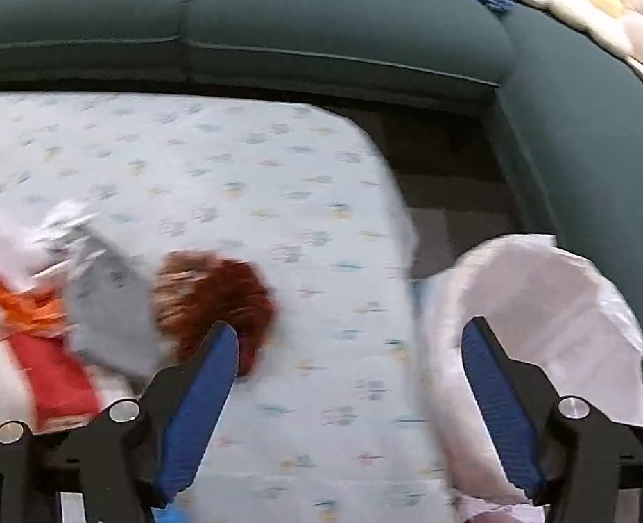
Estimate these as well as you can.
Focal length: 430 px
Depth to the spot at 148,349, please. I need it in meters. 0.271 meters.
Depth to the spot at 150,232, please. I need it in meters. 0.336 meters.
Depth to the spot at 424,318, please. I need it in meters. 0.344 meters.
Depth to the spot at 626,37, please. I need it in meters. 0.868 meters.
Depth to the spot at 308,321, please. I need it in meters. 0.327 meters.
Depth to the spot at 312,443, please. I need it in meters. 0.279 meters.
